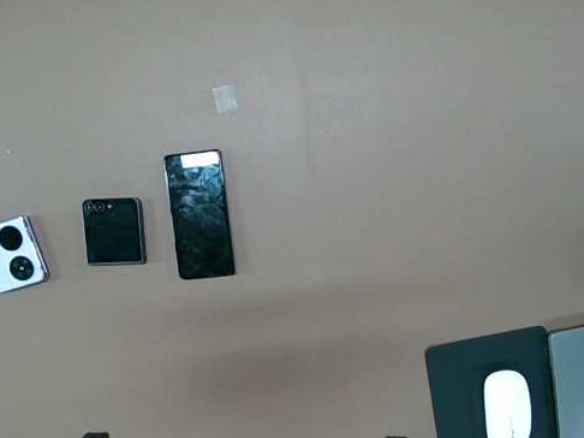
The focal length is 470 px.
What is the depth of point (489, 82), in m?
0.560
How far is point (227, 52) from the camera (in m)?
0.557
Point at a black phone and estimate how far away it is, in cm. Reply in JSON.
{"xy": [114, 240], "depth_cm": 58.5}
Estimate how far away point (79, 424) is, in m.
0.641
